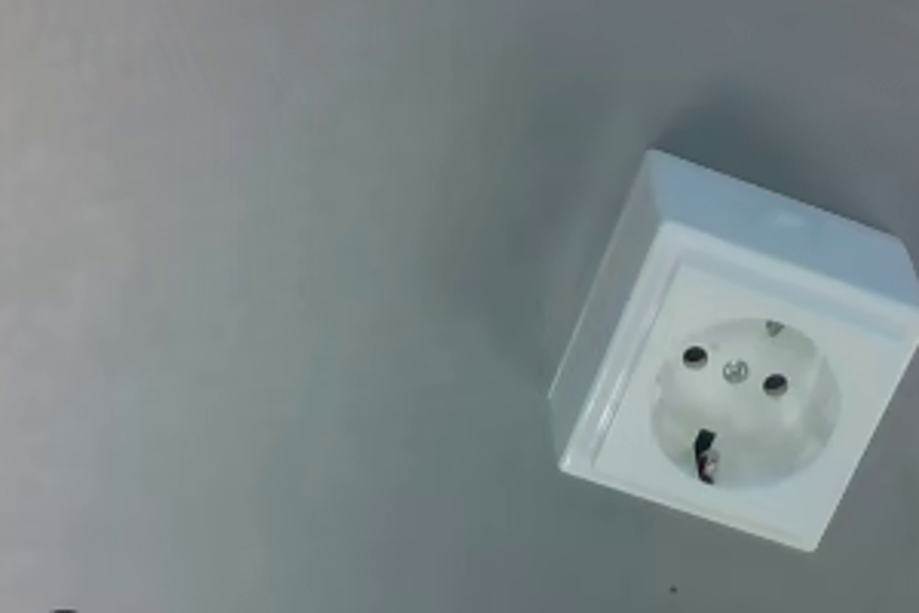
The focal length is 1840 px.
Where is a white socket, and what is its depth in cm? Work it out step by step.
Location: (755, 323)
Endpoints: (683, 510), (795, 202)
Apparent span = √((795 − 683)² + (510 − 202)²) = 328 px
Physical span ≈ 7.3 cm
Distance = focal length × physical span ÷ apparent span = 1840 × 7.3 ÷ 328 = 41.0 cm
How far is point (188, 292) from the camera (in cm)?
42.9
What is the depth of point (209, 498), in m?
0.453
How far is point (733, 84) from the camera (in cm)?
40.8
